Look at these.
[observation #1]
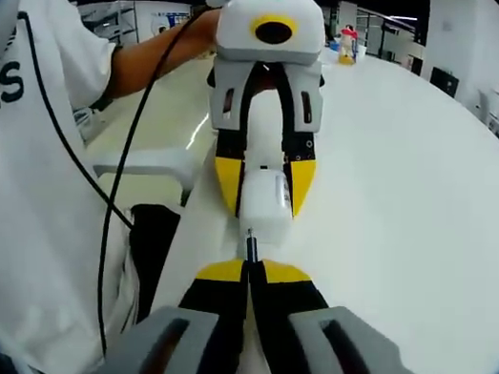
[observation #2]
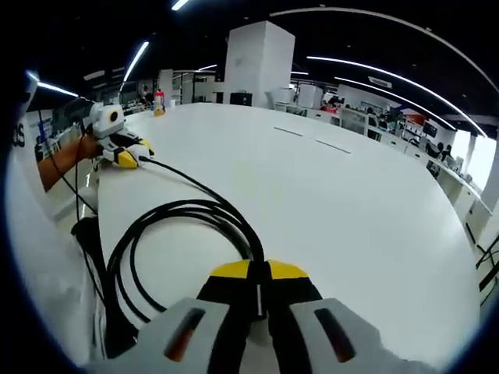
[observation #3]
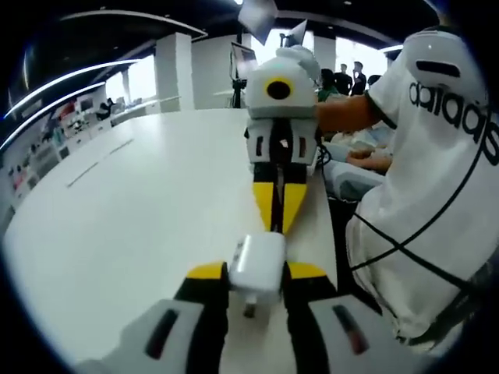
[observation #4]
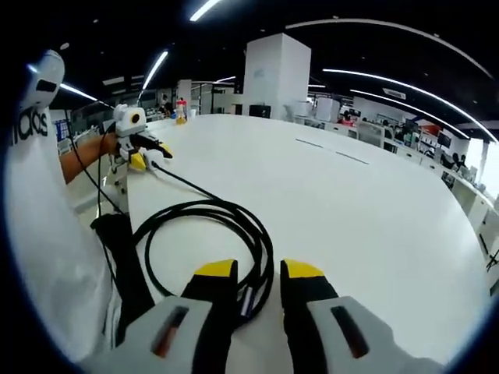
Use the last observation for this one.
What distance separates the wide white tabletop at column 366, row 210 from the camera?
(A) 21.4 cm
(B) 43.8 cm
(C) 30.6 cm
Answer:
A
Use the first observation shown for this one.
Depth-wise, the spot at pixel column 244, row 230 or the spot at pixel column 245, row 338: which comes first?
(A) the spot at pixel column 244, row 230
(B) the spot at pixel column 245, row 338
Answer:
B
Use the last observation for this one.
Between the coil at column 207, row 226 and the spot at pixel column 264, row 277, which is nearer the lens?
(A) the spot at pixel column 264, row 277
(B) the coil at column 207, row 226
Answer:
A
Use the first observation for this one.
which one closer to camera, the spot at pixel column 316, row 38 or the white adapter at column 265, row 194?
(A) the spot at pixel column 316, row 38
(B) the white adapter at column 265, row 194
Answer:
A
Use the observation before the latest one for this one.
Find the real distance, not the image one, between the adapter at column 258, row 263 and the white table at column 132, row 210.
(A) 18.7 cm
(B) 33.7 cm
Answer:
A
